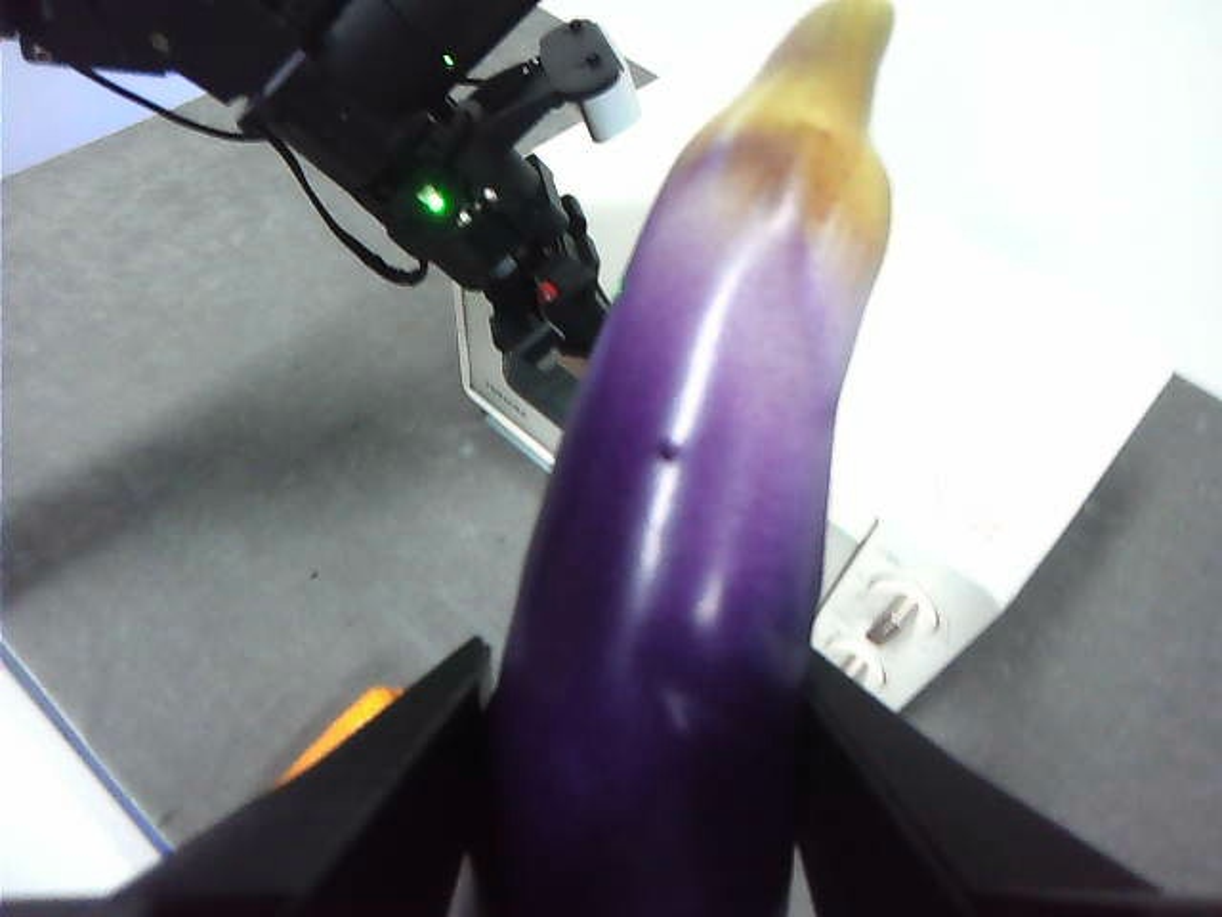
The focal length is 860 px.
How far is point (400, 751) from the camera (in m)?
0.088
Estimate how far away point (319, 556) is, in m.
0.564
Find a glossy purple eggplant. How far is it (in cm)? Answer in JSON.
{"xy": [707, 495], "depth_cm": 9.9}
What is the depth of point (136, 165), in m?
0.760
